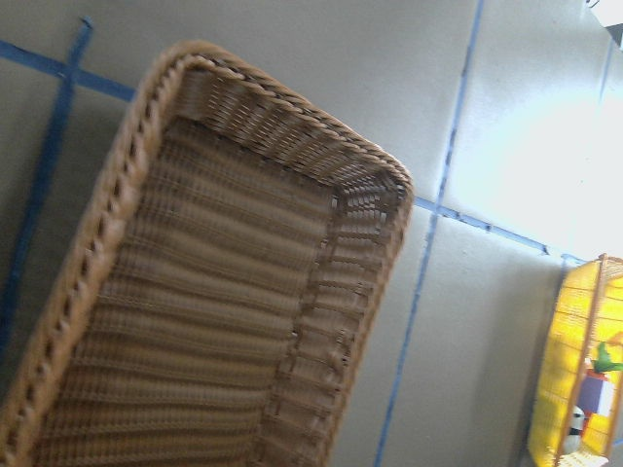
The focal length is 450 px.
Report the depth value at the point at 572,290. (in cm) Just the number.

76

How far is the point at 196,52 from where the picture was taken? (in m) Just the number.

0.26

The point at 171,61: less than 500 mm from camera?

Yes.

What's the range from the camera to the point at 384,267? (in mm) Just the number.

390

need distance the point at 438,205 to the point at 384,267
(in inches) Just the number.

7

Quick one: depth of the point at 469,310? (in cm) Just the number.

61

